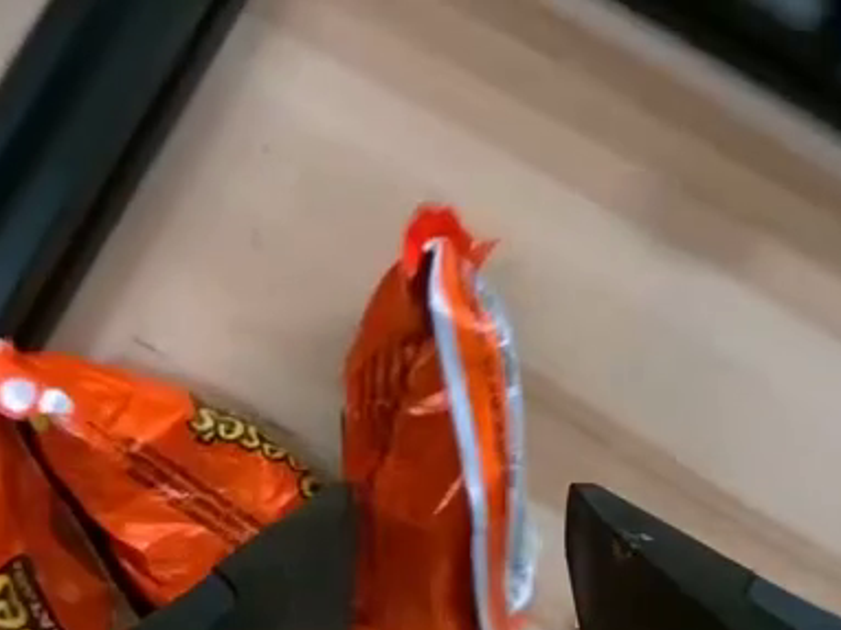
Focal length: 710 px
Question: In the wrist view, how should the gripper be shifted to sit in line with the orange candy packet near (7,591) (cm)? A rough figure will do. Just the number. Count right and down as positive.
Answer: -7, 1

